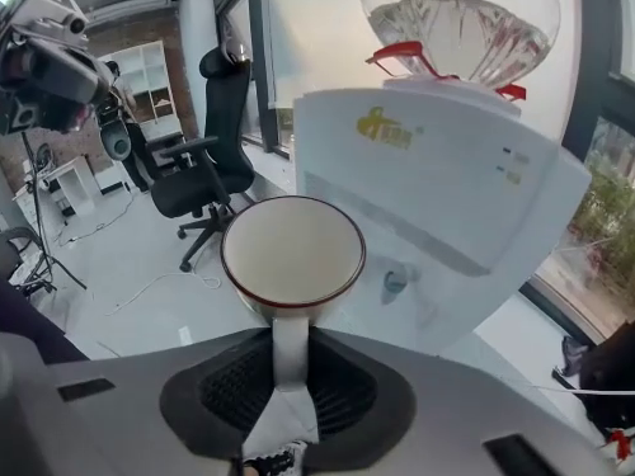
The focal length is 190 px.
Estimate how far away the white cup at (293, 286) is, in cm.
10.3
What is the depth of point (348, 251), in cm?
10.5
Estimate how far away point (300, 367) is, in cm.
8.8
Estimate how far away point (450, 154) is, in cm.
10.6
